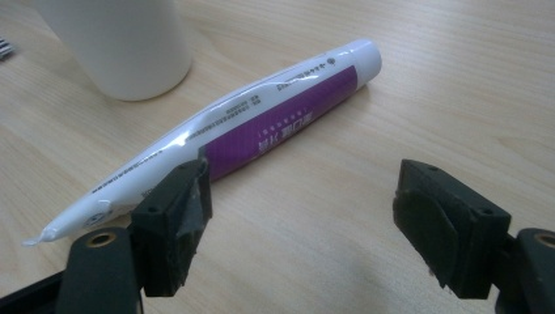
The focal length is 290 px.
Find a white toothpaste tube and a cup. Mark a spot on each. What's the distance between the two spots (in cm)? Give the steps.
White toothpaste tube: pixel (261, 114), depth: about 15.1 cm
Cup: pixel (122, 35), depth: about 15.9 cm
Difference across the image: about 9.1 cm
Depth difference = 15.9 - 15.1 = 0.8 cm
Distance = sqrt(difference across the image^2 + depth difference^2) = sqrt(9.1^2 + 0.8^2) = 9.1 cm
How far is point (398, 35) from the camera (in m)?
0.22
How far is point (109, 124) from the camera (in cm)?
18.8
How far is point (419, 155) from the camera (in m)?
0.16
